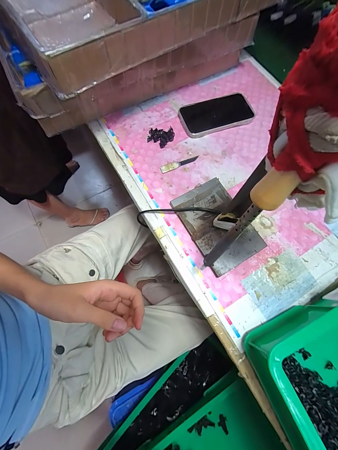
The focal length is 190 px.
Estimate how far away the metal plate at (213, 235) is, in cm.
32.1
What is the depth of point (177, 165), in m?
0.356
